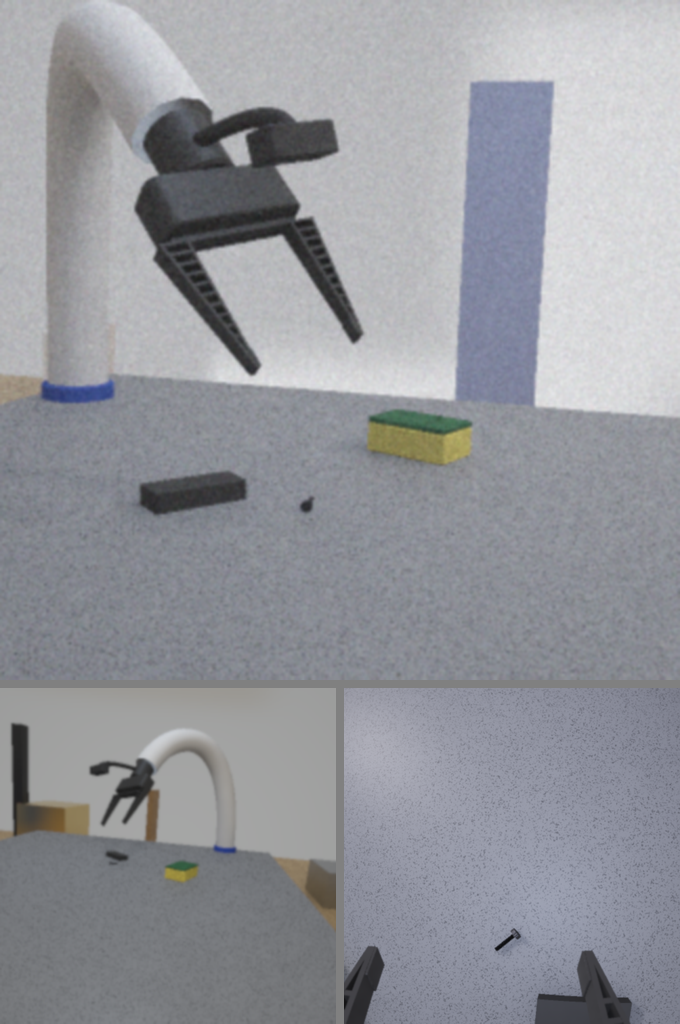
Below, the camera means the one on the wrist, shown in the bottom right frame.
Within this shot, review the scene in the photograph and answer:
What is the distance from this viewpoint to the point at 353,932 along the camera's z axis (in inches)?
10.77

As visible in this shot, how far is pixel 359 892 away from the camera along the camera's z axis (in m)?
0.279

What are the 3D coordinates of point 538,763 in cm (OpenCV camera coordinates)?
(2.4, -8.4, 27.1)

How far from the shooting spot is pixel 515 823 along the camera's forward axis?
0.265m

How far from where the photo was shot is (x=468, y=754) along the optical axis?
0.931ft

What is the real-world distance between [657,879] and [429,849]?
0.203 meters

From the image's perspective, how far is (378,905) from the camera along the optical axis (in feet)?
0.897

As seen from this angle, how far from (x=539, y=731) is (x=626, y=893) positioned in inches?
6.65

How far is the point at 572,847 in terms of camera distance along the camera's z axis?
25.4 centimetres

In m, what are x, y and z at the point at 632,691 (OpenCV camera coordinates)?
(0.126, -0.170, 0.269)

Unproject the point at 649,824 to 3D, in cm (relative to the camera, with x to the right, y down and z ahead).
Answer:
(11.9, -2.7, 24.7)

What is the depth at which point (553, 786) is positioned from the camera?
0.265 m

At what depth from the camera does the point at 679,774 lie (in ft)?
0.816

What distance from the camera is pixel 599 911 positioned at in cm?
24.2

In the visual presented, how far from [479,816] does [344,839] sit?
5.94 inches
